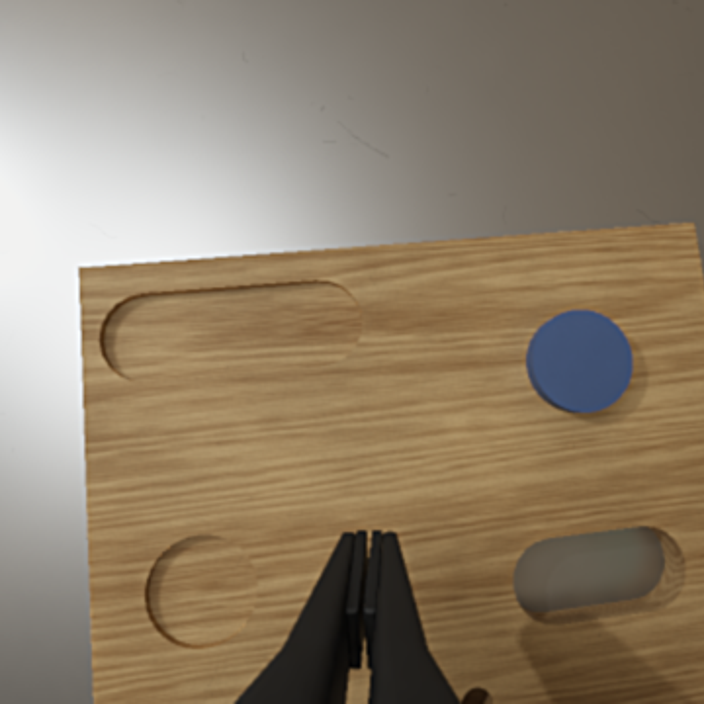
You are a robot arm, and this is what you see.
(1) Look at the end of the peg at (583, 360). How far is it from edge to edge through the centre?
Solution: 3 centimetres
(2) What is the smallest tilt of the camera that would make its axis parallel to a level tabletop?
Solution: 83°
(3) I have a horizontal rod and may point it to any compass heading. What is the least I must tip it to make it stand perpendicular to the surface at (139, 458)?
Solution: 90°
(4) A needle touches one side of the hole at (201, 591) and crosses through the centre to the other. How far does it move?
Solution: 3 centimetres
